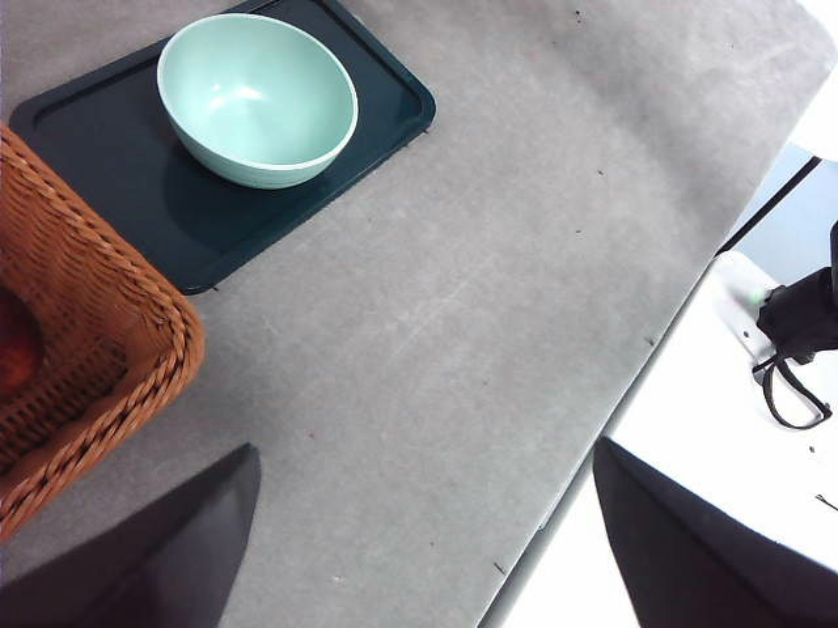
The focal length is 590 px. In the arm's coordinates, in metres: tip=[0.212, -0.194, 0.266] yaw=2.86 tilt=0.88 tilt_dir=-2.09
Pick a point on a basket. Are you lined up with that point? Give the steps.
Basket: pixel (119, 340)
Spot straight below the gripper: (310, 565)
Error right in the image: about -0.115 m
Error up in the image: about 0.107 m
Image right, in the arm's axes = (cos(yaw), sin(yaw)) = (cos(2.86), sin(2.86)) = (-0.961, 0.278)
Image up, in the arm's axes = (-sin(yaw), cos(yaw)) = (-0.278, -0.961)
Move = error right * image right + error up * image up = -0.115 * (-0.961, 0.278) + 0.107 * (-0.278, -0.961) = (0.081, -0.135) m
Target = tip + move = (0.212, -0.194) + (0.081, -0.135) = (0.293, -0.329) m
Length of the move = sqrt(0.081^2 + (-0.135)^2) = 0.157 m
Lined up (within 0.02 m)? 0.157 >= 0.02, so no
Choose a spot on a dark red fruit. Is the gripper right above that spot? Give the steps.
Dark red fruit: pixel (15, 346)
Spot straight below the gripper: (310, 565)
Error right in the image: about -0.149 m
Error up in the image: about 0.083 m
Image right, in the arm's axes = (cos(yaw), sin(yaw)) = (cos(2.86), sin(2.86)) = (-0.961, 0.278)
Image up, in the arm's axes = (-sin(yaw), cos(yaw)) = (-0.278, -0.961)
Move = error right * image right + error up * image up = -0.149 * (-0.961, 0.278) + 0.083 * (-0.278, -0.961) = (0.120, -0.121) m
Target = tip + move = (0.212, -0.194) + (0.120, -0.121) = (0.332, -0.315) m
Length of the move = sqrt(0.120^2 + (-0.121)^2) = 0.170 m
Lined up (within 0.02 m)? 0.170 >= 0.02, so no
